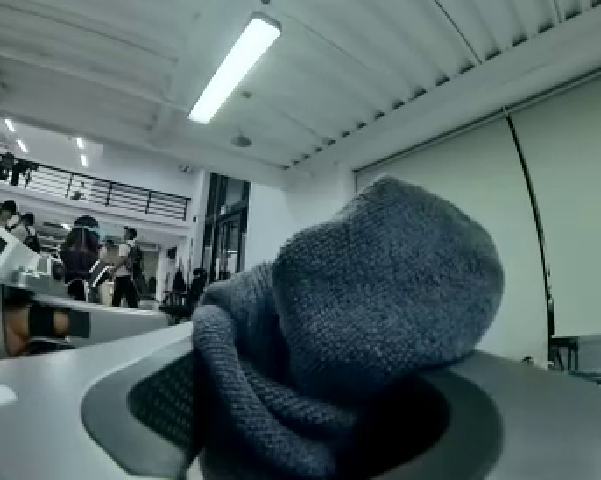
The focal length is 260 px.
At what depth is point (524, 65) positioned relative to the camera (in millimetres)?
1410

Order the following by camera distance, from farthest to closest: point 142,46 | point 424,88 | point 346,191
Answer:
point 346,191 > point 424,88 > point 142,46

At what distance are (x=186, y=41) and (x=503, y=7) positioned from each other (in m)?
2.33

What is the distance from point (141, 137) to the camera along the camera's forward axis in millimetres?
2657

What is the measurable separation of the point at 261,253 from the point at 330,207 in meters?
1.73

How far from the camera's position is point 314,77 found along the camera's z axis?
2.02 metres

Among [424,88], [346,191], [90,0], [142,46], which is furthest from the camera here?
[346,191]

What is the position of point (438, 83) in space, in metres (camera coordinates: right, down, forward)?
(1.282, -1.389, 1.985)

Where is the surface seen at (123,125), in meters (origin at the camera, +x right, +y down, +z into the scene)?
(-2.058, -1.265, 2.519)

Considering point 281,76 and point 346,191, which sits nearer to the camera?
point 281,76

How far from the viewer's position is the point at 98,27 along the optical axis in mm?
1279

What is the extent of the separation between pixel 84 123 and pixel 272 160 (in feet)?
7.98

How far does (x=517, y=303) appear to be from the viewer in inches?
67.55

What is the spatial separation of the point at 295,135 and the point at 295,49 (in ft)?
4.27

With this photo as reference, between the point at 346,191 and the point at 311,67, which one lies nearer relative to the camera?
the point at 311,67

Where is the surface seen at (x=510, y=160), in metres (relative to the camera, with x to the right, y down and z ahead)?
(1.747, -0.599, 1.788)

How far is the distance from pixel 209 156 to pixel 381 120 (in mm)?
2166

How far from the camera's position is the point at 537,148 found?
160.1 centimetres

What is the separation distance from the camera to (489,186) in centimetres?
194.0

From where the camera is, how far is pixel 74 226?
4.704 ft

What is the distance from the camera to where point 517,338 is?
168.1 centimetres

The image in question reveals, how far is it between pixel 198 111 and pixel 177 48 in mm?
539
